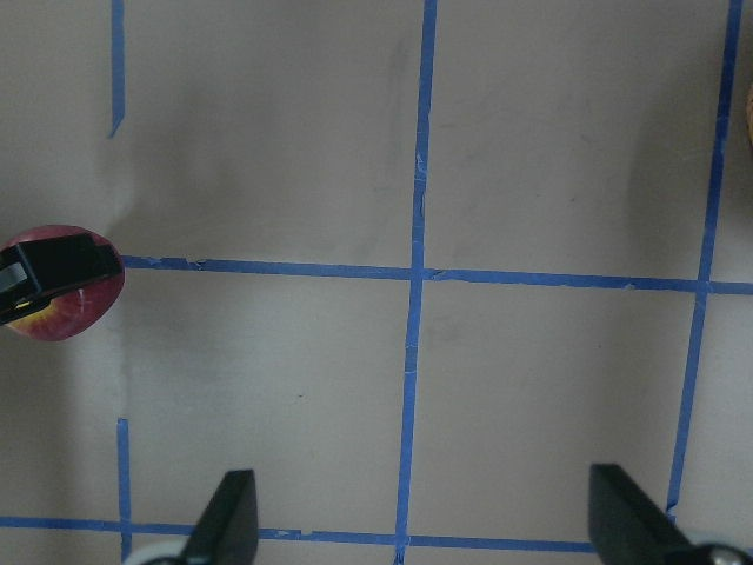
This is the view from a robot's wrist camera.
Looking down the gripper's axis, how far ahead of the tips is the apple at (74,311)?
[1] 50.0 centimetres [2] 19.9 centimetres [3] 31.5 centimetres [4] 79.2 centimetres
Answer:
2
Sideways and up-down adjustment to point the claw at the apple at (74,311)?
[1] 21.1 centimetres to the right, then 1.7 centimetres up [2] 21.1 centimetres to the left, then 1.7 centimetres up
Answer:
2
